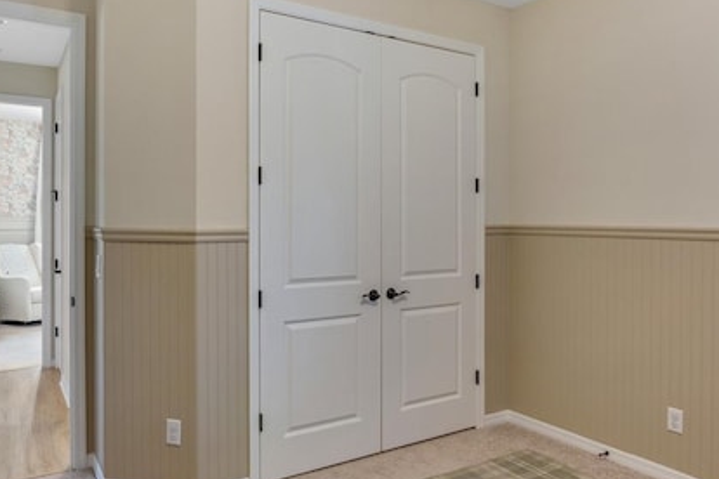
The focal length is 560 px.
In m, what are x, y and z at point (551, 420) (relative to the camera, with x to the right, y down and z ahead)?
(1.14, 1.08, 3.42)

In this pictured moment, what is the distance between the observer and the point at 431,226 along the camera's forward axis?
10.8 feet

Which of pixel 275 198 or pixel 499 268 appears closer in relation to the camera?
pixel 275 198

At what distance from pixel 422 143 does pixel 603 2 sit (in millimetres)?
1227

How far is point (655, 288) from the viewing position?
9.46 feet

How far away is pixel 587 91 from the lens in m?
3.17

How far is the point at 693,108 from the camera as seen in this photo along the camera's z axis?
106 inches

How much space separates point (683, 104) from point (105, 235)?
284 cm

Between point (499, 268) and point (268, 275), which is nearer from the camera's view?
point (268, 275)

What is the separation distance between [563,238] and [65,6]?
298 centimetres

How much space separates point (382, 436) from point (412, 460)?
7.8 inches

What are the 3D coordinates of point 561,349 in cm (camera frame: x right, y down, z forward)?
(118, 64, 335)

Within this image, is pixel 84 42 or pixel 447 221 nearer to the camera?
pixel 84 42

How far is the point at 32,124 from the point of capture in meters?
7.24

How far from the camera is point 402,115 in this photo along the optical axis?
10.3ft

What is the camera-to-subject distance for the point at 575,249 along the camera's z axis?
3263 millimetres

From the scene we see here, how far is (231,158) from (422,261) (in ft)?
4.14

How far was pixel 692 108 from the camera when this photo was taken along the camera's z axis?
2.70 meters

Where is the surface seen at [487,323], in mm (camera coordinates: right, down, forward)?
(794, 522, 3561)

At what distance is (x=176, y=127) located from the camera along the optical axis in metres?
2.53

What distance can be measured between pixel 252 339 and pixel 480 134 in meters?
1.86
